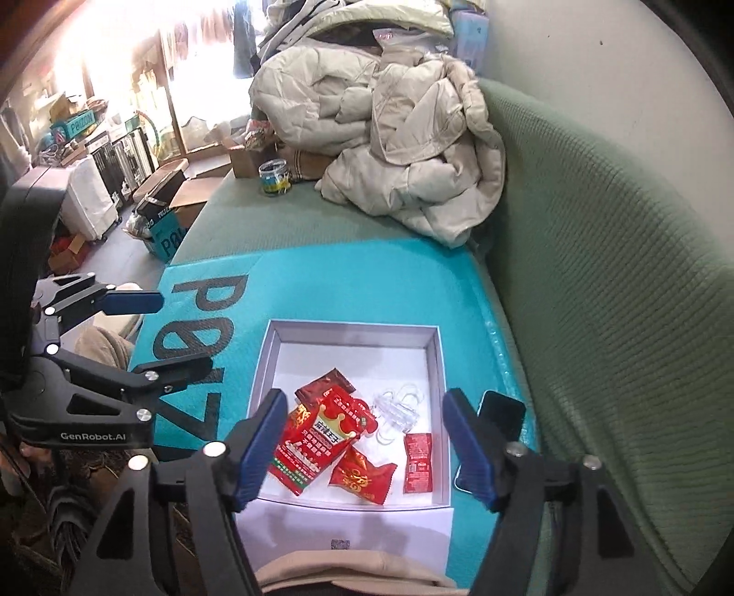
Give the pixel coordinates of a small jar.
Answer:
[275,176]

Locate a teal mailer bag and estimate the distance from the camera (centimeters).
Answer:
(348,284), 46.4 centimeters

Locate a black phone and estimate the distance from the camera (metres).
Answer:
(502, 412), 0.323 metres

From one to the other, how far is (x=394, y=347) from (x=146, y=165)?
2765 millimetres

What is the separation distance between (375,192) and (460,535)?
596 mm

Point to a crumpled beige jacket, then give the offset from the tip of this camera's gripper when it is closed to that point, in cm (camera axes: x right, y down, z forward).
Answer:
(390,137), offset (5.3, -40.0, 36.8)

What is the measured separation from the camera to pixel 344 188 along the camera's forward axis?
0.585 meters

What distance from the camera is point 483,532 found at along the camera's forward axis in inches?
9.27

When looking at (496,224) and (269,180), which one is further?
(269,180)

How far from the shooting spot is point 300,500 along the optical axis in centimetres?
26.6

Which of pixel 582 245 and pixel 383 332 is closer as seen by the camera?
pixel 582 245

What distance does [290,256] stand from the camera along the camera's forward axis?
509mm

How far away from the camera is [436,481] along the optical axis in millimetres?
269

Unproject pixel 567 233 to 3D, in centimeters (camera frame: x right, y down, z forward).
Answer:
(25.2, -9.8, 27.1)

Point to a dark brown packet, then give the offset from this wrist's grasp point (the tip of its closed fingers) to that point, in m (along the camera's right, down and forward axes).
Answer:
[325,383], offset (-0.049, 0.051, 0.209)

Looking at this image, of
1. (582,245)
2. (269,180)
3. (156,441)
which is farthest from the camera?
(269,180)

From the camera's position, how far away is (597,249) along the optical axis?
22.0 centimetres

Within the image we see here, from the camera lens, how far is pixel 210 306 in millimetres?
440

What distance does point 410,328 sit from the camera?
0.349m

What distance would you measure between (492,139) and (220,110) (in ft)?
9.531

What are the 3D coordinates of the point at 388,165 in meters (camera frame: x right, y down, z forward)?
(0.049, -0.302, 0.518)

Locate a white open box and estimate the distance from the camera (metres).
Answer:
(271, 353), 0.354 metres

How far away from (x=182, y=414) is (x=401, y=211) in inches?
21.21
